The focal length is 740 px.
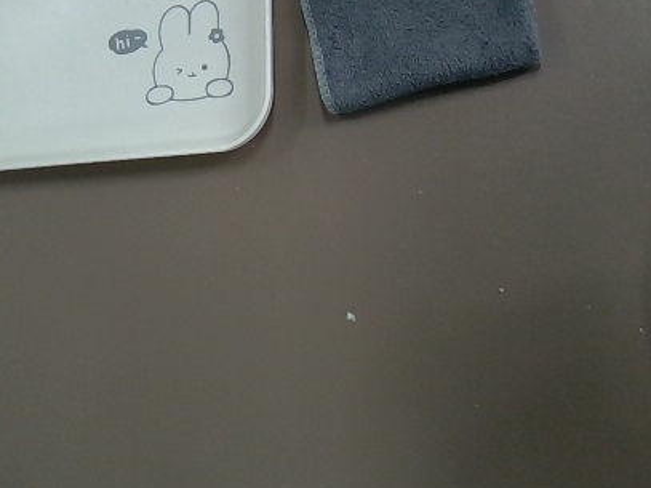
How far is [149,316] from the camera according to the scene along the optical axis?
453 millimetres

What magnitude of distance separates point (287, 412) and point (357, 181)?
13.5cm

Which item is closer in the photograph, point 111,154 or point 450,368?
point 450,368

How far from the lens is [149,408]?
17.68 inches

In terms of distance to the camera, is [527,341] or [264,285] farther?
[264,285]

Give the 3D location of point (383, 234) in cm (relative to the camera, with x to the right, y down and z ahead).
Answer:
(3.2, -0.5, 40.8)

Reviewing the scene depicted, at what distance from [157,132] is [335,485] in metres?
0.233

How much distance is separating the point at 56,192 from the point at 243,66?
15.0cm

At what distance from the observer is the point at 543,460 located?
0.375 metres

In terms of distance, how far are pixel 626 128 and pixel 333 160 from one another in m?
0.157

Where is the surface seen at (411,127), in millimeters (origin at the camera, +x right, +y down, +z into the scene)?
(48, -65, 406)

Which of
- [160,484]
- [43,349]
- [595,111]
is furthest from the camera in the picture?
[43,349]

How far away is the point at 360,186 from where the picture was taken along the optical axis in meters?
0.414

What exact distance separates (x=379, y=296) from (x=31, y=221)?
23.9 cm

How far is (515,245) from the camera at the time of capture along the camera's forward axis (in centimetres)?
38.4

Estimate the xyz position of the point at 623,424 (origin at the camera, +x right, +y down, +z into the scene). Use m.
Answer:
(0.145, 0.088, 0.363)

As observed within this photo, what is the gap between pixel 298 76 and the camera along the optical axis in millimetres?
430

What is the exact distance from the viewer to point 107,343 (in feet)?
1.514

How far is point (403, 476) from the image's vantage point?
397mm

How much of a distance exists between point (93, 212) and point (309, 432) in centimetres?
19.4

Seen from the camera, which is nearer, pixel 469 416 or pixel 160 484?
pixel 469 416

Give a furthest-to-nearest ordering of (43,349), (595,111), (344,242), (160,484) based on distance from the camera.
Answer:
(43,349) → (160,484) → (344,242) → (595,111)

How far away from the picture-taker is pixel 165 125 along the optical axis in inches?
17.96
